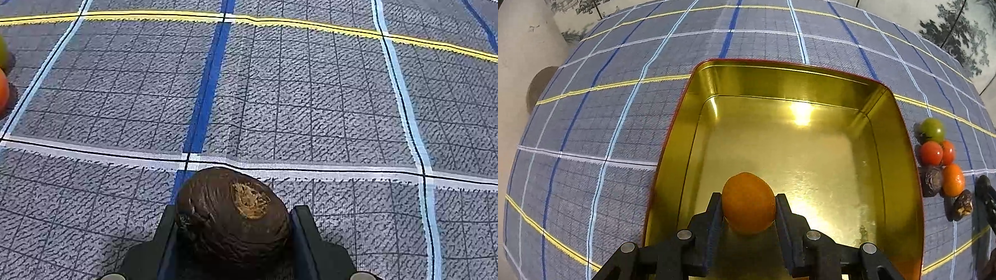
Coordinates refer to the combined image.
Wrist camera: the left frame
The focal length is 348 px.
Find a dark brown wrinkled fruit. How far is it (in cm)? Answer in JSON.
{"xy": [233, 220], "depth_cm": 10.0}
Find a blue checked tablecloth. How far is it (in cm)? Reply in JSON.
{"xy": [295, 84], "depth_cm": 17.5}
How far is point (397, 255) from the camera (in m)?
0.117
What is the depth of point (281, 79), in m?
0.178
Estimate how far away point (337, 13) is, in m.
0.221
